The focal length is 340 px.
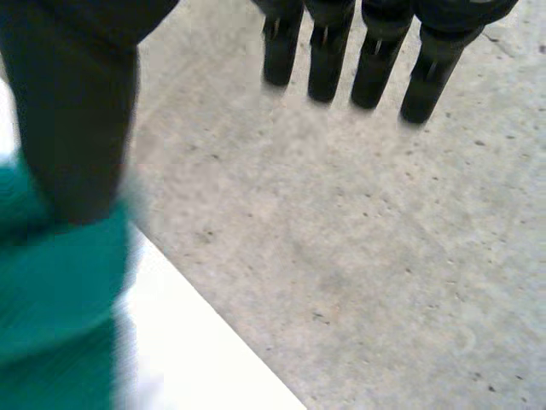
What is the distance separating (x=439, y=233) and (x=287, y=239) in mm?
212

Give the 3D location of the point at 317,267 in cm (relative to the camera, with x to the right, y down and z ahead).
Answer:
(6.9, 9.4, 48.5)

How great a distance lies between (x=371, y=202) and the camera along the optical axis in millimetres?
477

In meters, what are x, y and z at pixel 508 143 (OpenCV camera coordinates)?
(0.327, -0.080, 0.455)

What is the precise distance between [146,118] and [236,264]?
0.267m

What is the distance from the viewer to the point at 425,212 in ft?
1.530

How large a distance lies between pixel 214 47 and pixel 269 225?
11.24 inches

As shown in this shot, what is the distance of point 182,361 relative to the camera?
0.469 metres

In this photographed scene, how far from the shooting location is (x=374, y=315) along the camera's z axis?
47.2 centimetres

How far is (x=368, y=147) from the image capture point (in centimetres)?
48.0

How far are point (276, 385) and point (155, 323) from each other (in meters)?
0.193

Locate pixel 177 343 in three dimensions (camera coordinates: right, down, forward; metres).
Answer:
(-0.131, 0.200, 0.473)

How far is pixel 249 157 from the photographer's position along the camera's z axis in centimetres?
50.3

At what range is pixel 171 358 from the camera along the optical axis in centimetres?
47.2

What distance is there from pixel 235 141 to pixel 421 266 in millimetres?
321

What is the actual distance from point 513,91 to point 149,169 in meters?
0.535

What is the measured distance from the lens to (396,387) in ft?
1.522

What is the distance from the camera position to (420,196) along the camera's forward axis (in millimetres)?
468
